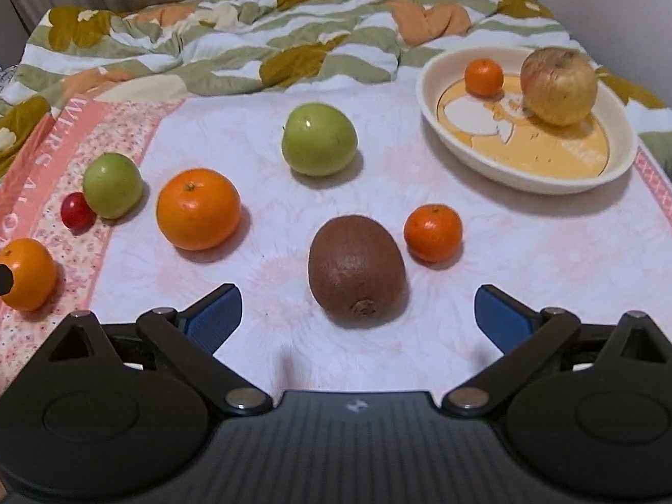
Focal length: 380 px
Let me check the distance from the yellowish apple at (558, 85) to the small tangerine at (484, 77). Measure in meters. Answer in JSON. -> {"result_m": 0.075}
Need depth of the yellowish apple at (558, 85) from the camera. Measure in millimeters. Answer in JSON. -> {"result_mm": 269}
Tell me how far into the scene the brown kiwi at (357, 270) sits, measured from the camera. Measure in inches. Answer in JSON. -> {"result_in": 7.6}
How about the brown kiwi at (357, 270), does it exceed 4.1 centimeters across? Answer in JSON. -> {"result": true}
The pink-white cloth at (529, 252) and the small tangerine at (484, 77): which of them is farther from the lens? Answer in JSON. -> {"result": "small tangerine"}
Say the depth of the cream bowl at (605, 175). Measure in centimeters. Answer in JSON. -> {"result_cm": 22.9}
